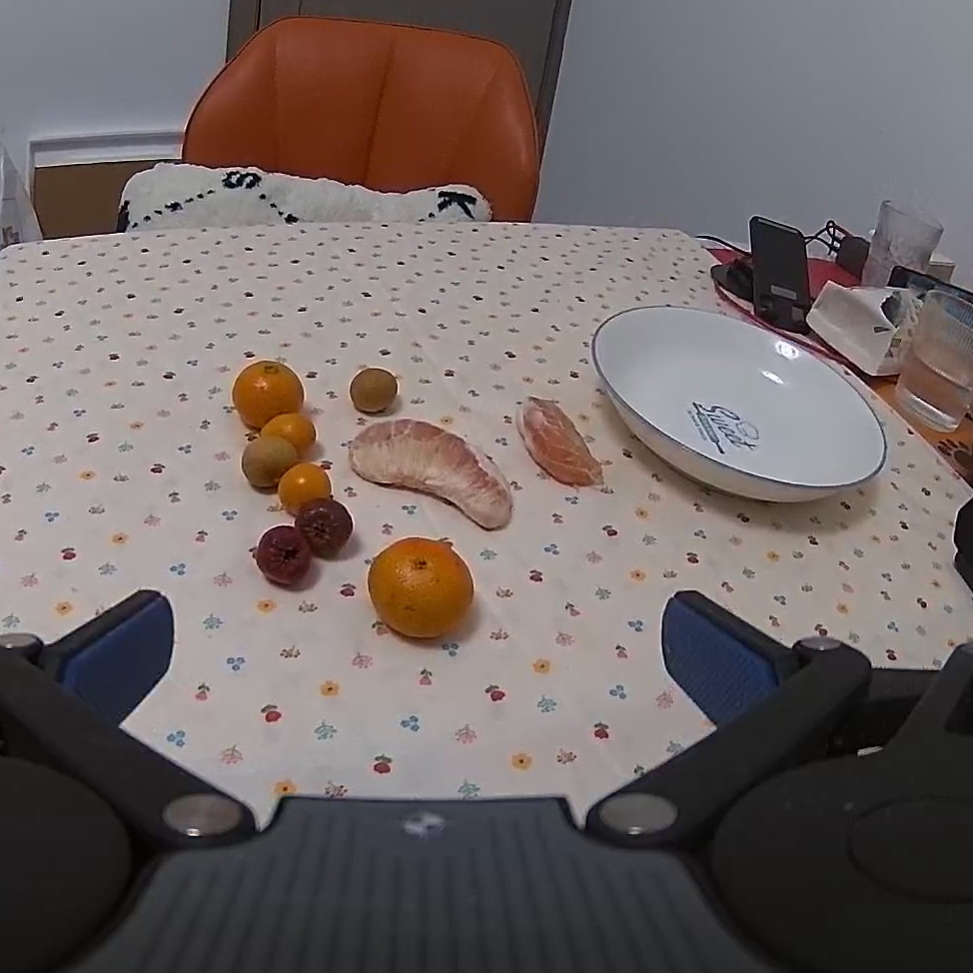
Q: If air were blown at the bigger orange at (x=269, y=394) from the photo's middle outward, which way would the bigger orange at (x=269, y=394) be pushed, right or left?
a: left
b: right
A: a
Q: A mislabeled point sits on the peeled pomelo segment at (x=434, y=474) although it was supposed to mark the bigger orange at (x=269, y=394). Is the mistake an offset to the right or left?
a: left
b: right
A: b
